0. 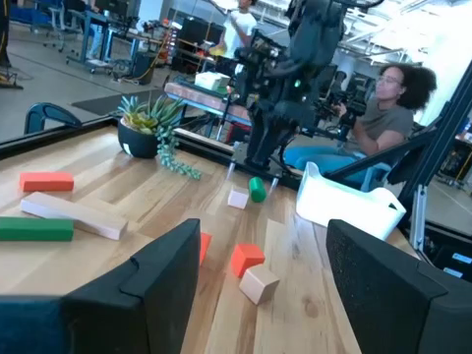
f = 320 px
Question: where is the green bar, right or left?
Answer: left

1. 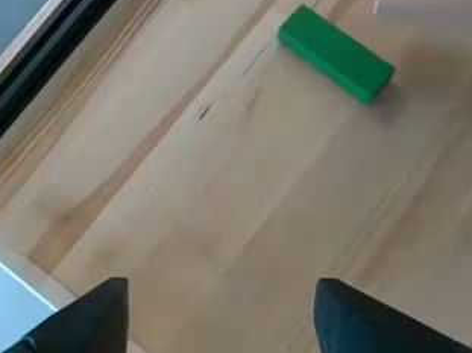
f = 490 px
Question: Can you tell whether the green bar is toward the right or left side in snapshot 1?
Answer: right

